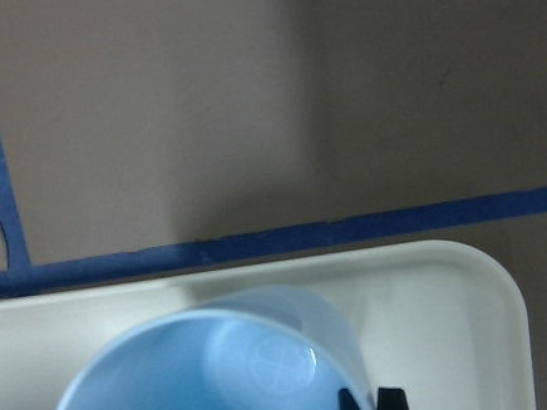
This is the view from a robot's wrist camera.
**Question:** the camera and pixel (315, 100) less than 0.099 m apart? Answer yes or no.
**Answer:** No

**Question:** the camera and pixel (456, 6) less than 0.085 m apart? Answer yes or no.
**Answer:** No

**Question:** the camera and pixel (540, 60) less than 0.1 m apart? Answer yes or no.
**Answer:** No

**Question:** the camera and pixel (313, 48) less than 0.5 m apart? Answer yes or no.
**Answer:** Yes

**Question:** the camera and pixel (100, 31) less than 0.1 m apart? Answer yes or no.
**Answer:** No

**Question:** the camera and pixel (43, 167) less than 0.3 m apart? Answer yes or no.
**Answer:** Yes

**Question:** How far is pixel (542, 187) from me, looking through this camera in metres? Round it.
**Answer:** Roughly 0.21 m

